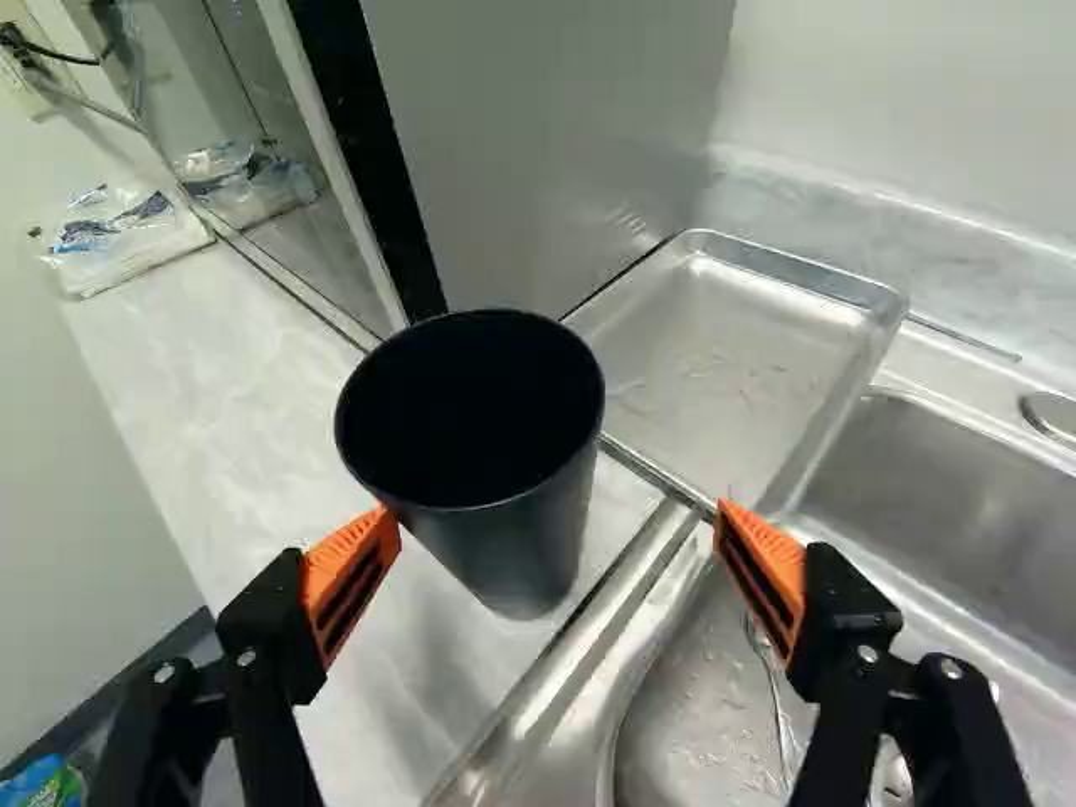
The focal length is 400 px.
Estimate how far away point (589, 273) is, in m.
0.344
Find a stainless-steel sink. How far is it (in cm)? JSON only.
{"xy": [982, 505], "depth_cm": 32.2}
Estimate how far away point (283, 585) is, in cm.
11.5
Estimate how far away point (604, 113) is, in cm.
25.0
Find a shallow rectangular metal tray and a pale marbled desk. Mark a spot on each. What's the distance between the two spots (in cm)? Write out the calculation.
Shallow rectangular metal tray: at (740, 363), depth ≈ 34.0 cm
Pale marbled desk: at (204, 387), depth ≈ 34.6 cm
Gap across the image ≈ 47.1 cm
Depth gap = 34.6 − 34.0 = 0.6 cm
Total distance = √(gap across the image² + depth gap²) = √(47.1² + 0.6²) = 47.1 cm
